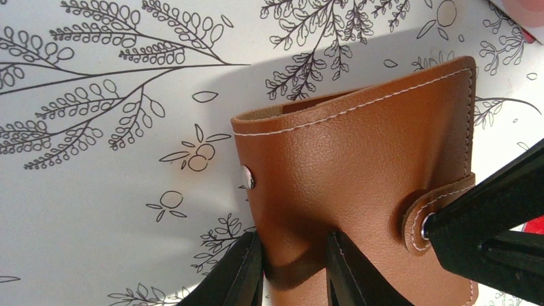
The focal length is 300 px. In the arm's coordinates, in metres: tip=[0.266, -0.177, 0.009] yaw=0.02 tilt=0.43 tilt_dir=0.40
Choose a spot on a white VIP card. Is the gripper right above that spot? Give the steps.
White VIP card: pixel (534, 1)
Spot straight below the gripper: (296, 248)
Gap right in the image ≈ 0.104 m
Gap up in the image ≈ 0.078 m
Image right, in the arm's axes = (cos(yaw), sin(yaw)) = (cos(0.02), sin(0.02)) = (1.000, 0.020)
Image up, in the arm's axes = (-sin(yaw), cos(yaw)) = (-0.020, 1.000)
Move = gap right × image right + gap up × image up = 0.104 × (1.000, 0.020) + 0.078 × (-0.020, 1.000) = (0.102, 0.080) m
Target = tip + move = (0.266, -0.177) + (0.102, 0.080) = (0.368, -0.097) m
Length of the move = √(0.102² + 0.080²) = 0.130 m
Lined up (within 0.02 m)? 0.130 ≥ 0.02, so no
